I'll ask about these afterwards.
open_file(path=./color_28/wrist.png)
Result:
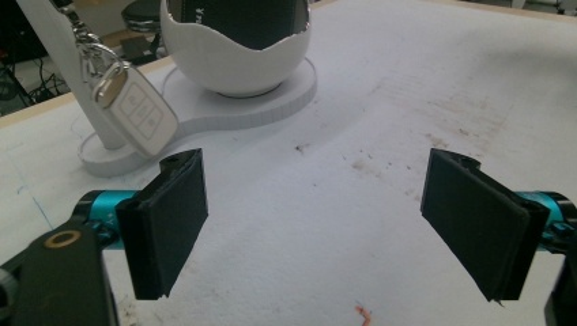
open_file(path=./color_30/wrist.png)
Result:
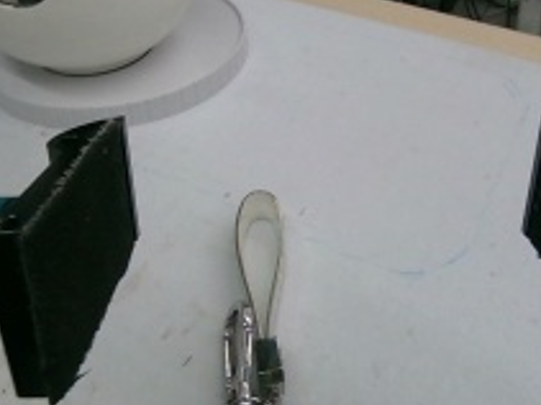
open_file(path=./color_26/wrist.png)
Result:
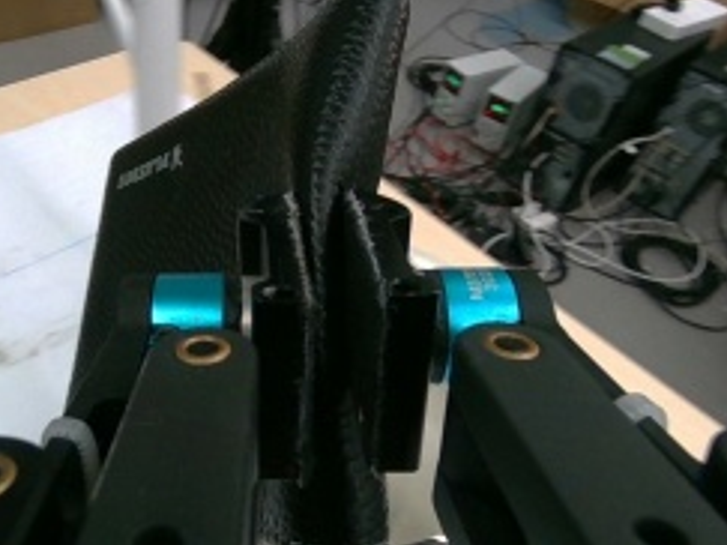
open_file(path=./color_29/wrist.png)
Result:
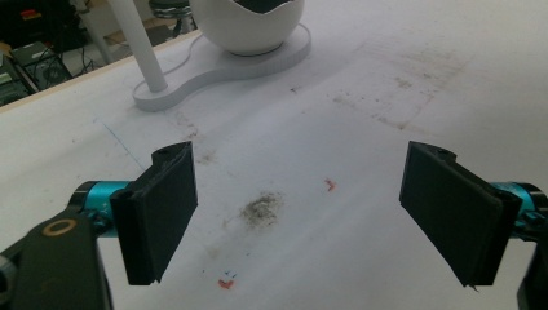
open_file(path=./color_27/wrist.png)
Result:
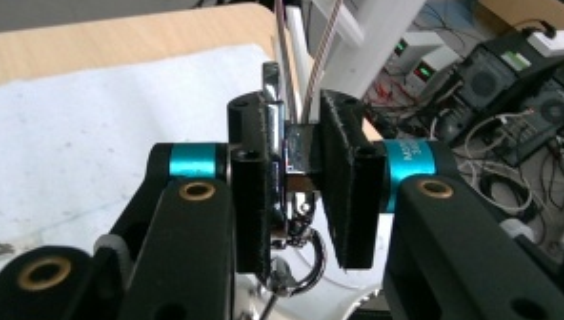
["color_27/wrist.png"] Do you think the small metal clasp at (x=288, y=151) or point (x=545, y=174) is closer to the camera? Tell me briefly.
Going with the small metal clasp at (x=288, y=151).
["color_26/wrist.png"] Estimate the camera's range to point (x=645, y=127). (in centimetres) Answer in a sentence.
It's 156 centimetres away.
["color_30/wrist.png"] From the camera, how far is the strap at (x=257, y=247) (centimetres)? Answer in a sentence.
The strap at (x=257, y=247) sits about 25 centimetres away.
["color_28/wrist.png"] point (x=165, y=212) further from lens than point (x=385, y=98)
nope
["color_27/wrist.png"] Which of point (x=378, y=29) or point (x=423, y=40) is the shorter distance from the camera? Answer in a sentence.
Point (x=378, y=29) is nearer the lens.
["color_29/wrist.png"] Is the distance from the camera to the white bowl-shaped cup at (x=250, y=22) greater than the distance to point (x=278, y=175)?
yep
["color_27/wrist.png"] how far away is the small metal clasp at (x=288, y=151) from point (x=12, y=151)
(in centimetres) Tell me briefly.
roughly 27 centimetres
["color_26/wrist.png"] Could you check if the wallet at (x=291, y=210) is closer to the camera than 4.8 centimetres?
nope
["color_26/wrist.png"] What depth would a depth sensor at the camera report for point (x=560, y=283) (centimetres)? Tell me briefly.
Maybe 145 centimetres.
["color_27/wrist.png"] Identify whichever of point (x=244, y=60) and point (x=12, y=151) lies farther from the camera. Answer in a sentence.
My answer is point (x=244, y=60).
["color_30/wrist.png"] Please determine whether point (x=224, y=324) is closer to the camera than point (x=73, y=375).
nope
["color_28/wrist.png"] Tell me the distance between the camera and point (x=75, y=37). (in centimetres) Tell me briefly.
Estimated at 19 centimetres.
